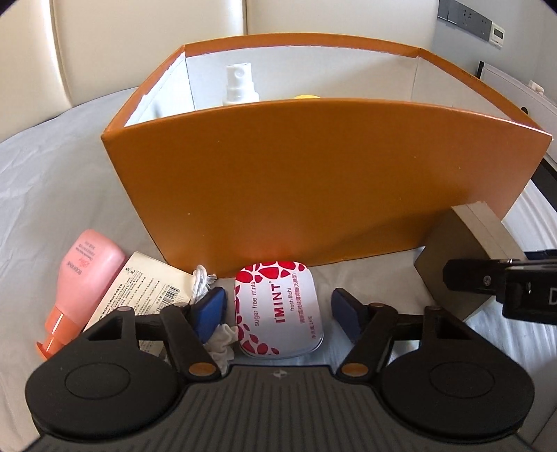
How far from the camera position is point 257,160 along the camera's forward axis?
101 mm

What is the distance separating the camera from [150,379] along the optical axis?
0.05 m

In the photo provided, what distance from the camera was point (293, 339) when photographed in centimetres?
12.9

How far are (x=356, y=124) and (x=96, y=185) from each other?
27.2 cm

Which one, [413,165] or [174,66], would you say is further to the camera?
[174,66]

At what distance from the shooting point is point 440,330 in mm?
76

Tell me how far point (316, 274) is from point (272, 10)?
19.68 inches

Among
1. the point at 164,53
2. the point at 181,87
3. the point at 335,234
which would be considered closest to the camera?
the point at 335,234

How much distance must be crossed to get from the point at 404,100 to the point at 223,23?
1.225 feet

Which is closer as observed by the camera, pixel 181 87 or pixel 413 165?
pixel 413 165

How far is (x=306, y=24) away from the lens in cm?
40.0

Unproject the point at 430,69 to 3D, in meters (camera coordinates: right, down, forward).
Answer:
(0.170, -0.186, 0.223)

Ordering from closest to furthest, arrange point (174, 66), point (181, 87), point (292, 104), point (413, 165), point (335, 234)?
point (292, 104) → point (413, 165) → point (335, 234) → point (174, 66) → point (181, 87)

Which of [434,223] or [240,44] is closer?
[434,223]

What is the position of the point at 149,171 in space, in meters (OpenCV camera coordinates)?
(-0.054, -0.024, 0.095)

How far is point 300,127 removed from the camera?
91mm

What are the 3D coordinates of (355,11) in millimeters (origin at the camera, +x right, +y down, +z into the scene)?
(148, -447, 376)

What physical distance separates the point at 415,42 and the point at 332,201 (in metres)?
0.59

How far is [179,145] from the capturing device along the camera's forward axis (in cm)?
8.8

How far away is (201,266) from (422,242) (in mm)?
152

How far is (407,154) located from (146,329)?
130 mm

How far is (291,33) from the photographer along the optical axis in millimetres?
214

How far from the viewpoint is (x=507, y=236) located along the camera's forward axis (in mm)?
114
